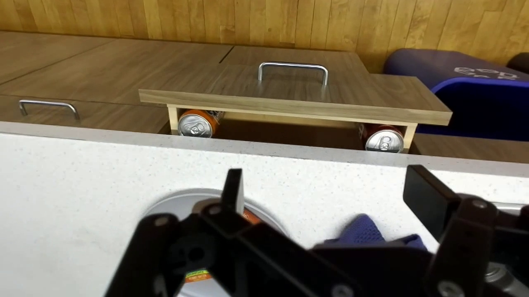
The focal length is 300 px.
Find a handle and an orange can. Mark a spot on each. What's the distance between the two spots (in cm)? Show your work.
Handle: pixel (311, 66), depth ≈ 46.0 cm
Orange can: pixel (199, 121), depth ≈ 44.9 cm
Gap across the image ≈ 18.8 cm
Depth gap = 46.0 - 44.9 = 1.1 cm
Total distance = √(gap across the image² + depth gap²) = √(18.8² + 1.1²) = 18.8 cm
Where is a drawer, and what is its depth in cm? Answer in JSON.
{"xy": [101, 116], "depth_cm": 56.1}
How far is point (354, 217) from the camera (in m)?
0.445
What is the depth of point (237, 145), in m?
0.429
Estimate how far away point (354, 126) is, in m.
0.541
